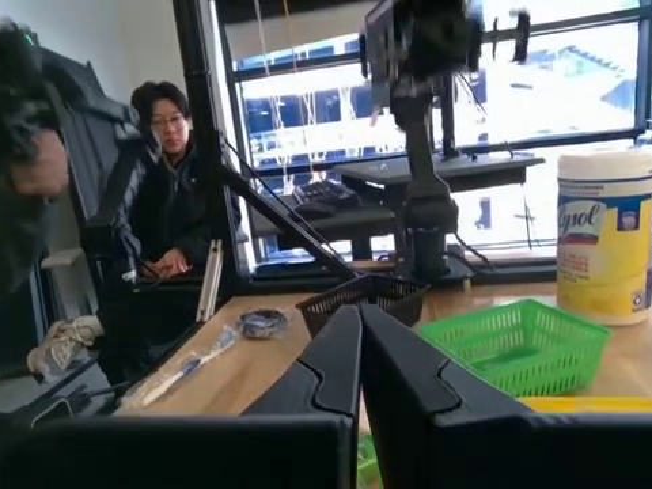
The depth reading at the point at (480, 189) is one hundred seventeen centimetres.
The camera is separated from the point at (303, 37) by three hundred twenty-eight centimetres.
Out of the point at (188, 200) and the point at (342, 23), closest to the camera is the point at (188, 200).
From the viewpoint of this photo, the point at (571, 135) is three hundred twenty-seven centimetres away.
